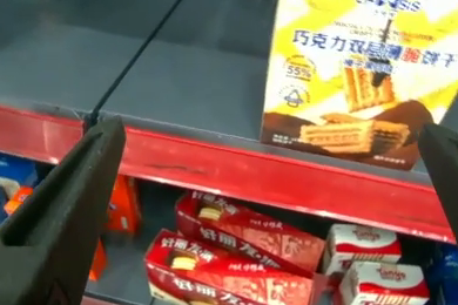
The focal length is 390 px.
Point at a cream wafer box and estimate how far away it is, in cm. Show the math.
Location: (383, 291)
Edge pixels: (337, 295), (428, 295)
Apparent span = 428 − 337 = 91 px
Physical span ≈ 12.1 cm
Distance = focal length × physical span ÷ apparent span = 390 × 12.1 ÷ 91 = 51.9 cm
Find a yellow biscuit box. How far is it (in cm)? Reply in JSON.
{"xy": [391, 12], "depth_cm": 19.7}
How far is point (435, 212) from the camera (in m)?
0.275
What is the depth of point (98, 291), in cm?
60.0
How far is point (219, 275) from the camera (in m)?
0.519
